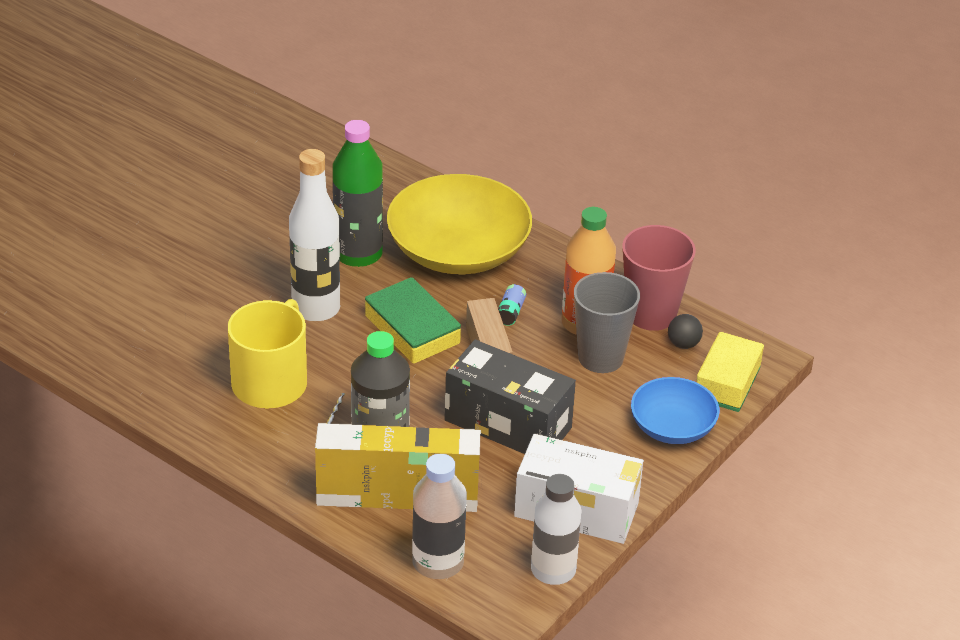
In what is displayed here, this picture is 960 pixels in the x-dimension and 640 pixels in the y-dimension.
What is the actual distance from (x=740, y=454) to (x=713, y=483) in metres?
0.08

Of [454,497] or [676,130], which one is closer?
[454,497]

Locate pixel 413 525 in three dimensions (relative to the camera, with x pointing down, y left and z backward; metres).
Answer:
(0.221, 0.071, -2.259)

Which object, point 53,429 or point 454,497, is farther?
point 53,429

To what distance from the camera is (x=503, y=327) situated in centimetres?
253.6

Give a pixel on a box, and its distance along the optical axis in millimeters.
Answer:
(593,480), 2307 millimeters

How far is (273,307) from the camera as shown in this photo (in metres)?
2.49

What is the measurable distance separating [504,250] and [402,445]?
463mm

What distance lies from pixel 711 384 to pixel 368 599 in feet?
2.78

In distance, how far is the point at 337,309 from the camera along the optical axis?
2607 millimetres

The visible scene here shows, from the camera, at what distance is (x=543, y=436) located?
2356mm

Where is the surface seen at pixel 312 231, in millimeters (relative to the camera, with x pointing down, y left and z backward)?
(-105, 200, -2505)

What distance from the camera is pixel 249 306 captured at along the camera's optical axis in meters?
2.48

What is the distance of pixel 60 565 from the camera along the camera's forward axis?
10.364ft

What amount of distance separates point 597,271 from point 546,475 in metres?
0.32

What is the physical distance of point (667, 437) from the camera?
7.939ft

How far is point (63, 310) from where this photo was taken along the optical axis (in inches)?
102.27

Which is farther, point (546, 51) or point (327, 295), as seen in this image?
point (546, 51)
